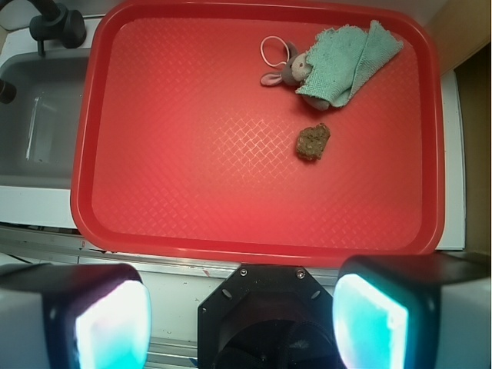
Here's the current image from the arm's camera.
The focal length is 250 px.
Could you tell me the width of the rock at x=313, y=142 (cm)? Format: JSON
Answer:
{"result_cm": 3.0}
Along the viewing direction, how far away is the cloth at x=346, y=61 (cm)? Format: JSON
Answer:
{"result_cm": 26.0}
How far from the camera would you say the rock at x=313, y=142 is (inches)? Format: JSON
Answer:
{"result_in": 10.4}
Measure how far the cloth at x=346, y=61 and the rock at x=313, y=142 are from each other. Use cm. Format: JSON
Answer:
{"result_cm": 9.4}
